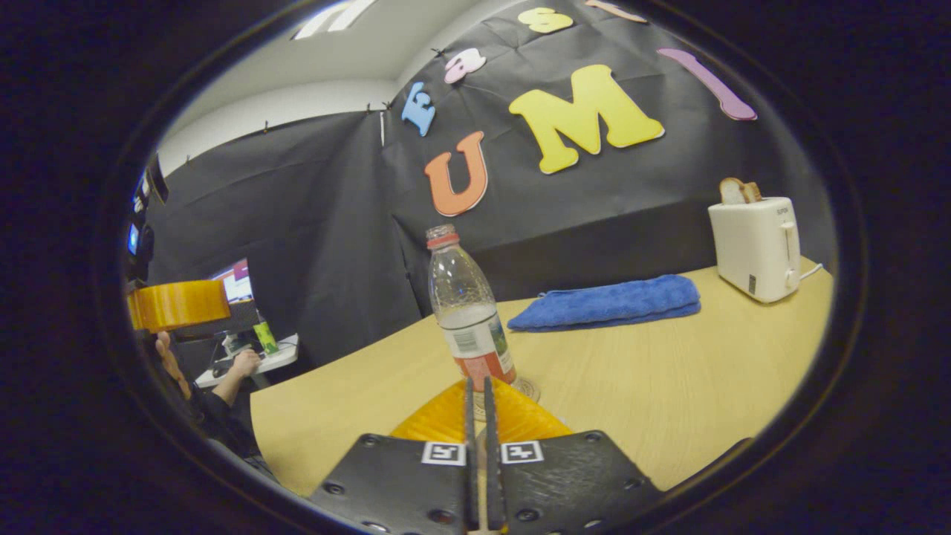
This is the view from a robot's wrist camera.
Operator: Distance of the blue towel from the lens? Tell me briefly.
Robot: 316 mm, roughly.
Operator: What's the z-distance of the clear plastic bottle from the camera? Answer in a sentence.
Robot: It's roughly 216 mm from the lens.
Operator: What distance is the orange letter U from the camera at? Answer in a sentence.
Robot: The orange letter U sits about 837 mm away.
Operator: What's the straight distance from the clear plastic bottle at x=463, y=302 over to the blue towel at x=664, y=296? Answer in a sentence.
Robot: The distance is about 344 mm.
